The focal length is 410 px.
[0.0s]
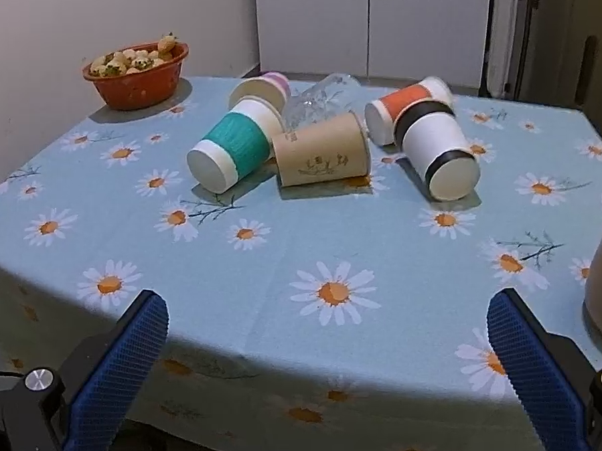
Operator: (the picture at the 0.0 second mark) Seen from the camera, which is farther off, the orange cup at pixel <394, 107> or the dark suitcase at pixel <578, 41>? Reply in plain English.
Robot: The dark suitcase is further away.
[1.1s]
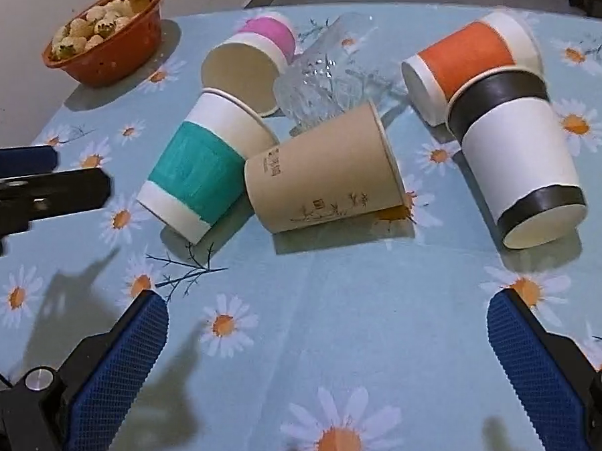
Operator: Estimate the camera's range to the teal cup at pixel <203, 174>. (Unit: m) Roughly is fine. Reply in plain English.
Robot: The teal cup at pixel <203, 174> sits about 0.26 m away.
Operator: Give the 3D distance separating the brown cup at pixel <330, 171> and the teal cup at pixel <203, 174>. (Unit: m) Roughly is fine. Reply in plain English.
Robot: Around 0.08 m.
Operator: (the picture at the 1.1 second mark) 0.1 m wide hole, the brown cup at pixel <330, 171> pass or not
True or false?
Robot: true
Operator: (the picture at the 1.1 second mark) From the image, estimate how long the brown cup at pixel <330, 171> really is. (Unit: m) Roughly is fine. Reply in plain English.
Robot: Around 0.09 m long.
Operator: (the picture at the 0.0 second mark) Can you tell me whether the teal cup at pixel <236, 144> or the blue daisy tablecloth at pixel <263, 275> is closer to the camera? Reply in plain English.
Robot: The blue daisy tablecloth is closer to the camera.
